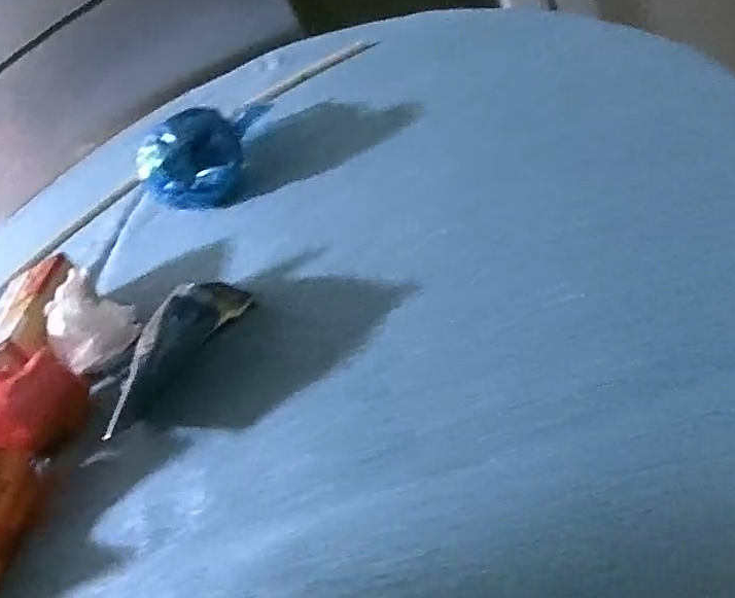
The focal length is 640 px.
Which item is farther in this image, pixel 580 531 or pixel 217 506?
pixel 217 506

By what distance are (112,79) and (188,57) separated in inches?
4.18

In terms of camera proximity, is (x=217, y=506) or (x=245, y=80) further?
(x=245, y=80)

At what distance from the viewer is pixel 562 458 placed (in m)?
0.171

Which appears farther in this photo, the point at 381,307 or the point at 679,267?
the point at 381,307

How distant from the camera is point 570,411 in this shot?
0.599 feet

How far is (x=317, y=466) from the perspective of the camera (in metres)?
0.204

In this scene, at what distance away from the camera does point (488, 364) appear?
0.210 metres

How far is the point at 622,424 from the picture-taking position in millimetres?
172

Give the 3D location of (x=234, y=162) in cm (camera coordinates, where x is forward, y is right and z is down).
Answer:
(37.8, -7.9, -8.7)

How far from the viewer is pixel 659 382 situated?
179 mm

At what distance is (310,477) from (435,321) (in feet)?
0.247

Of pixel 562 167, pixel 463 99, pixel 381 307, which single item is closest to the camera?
pixel 381 307

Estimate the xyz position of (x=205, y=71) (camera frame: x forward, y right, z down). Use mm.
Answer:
(779, -204, -310)

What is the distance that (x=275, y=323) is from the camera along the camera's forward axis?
27.6cm

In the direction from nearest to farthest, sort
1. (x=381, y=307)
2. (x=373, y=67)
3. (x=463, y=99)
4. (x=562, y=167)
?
(x=381, y=307) → (x=562, y=167) → (x=463, y=99) → (x=373, y=67)

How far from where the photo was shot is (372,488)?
0.619 feet

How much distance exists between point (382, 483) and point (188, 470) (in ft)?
0.271

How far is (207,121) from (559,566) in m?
0.327

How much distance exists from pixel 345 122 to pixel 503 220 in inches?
7.61

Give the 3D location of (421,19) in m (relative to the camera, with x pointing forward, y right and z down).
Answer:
(0.591, 0.051, -0.286)

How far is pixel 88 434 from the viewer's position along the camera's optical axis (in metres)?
0.273

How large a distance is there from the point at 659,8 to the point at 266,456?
825 mm
